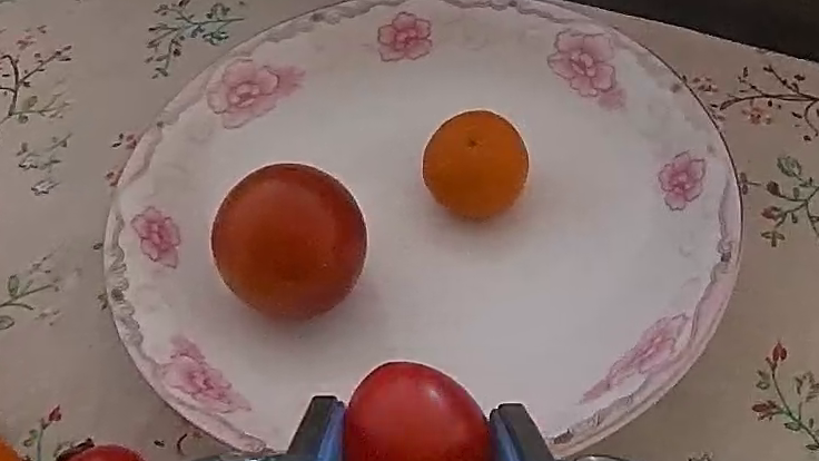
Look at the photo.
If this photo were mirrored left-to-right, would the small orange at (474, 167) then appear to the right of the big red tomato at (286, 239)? no
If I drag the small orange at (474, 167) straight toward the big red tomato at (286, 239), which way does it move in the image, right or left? left
